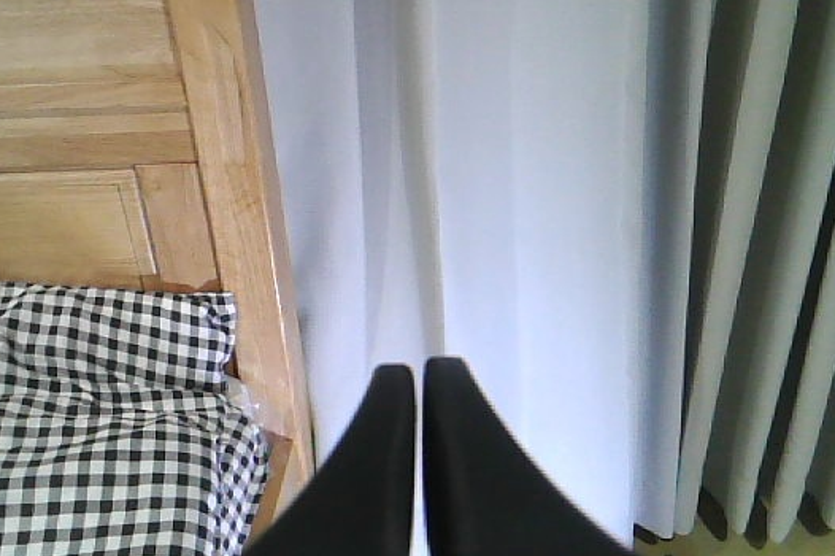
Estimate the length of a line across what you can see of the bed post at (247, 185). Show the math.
Actual size ≈ 7.5 cm
Endpoints: (204, 192), (278, 181)
Size in pixels = sqrt((278 - 204)^2 + (192 - 181)^2) = 75 px
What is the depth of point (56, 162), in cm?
78.8
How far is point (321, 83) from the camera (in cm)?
87.7
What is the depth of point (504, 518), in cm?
7.6
